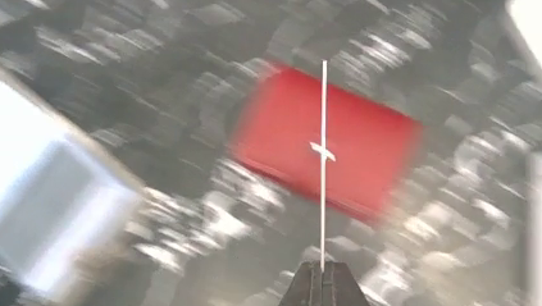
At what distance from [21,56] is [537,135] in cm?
37.4

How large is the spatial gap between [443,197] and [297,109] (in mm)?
114

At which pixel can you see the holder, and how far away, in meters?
(18, 182), 0.406 meters

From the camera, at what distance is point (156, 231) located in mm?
397

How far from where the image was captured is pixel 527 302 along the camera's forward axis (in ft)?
1.12

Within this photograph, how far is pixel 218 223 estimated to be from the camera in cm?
38.9

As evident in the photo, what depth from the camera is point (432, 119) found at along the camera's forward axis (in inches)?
14.71

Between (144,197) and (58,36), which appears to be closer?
(144,197)

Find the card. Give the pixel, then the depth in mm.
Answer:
(323, 146), 353 mm

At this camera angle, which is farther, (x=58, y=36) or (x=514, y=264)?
(x=58, y=36)

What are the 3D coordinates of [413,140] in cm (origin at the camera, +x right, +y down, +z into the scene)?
(9.8, -0.9, 37.4)

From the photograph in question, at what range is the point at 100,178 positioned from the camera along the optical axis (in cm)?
38.7

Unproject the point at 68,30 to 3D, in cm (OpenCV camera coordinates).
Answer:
(-14.7, -8.9, 43.4)

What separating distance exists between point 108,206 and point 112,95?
0.08 meters

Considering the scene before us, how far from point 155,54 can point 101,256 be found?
14.9 centimetres

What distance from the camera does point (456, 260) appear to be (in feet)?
1.17

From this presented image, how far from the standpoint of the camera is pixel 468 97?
371 mm

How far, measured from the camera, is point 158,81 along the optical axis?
41.4cm
